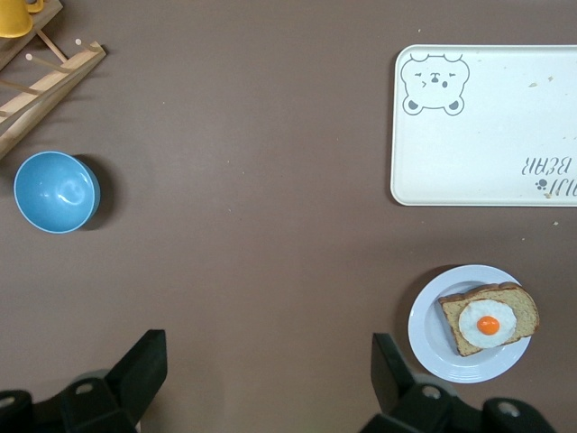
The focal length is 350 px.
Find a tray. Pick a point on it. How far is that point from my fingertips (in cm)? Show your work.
Where the fingertips would meet: pixel (269, 352), depth: about 16.4 cm
Tray: pixel (485, 115), depth: about 59.6 cm
Ahead = object depth - fingertip depth = 59.6 - 16.4 = 43.2 cm
Right of the fingertips: about 34.4 cm
Down from the fingertips: about -24.3 cm
Total distance = sqrt(ahead^2 + right^2 + down^2) = sqrt(43.2^2 + 34.4^2 + (-24.3)^2) = 60.3 cm
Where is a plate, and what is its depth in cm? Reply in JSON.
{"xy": [431, 338], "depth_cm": 62.9}
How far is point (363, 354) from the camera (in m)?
0.655
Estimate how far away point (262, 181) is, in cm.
61.8
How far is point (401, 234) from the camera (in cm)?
62.6
